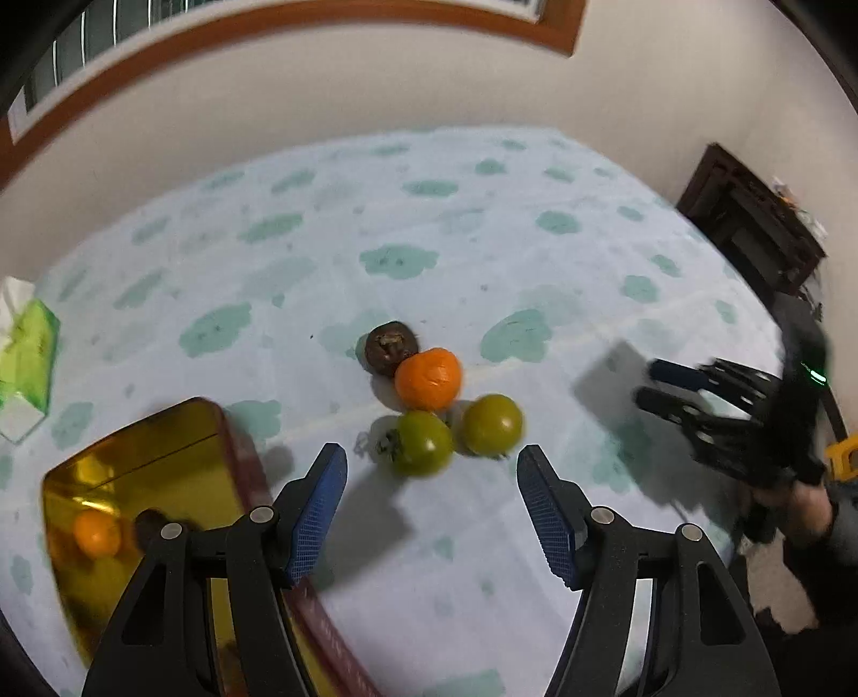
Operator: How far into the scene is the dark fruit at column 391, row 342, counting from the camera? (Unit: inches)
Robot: 8.0
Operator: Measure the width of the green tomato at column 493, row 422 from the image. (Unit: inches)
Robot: 1.4
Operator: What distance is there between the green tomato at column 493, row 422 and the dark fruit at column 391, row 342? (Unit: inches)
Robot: 3.1
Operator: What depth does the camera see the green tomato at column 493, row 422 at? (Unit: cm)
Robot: 17.3
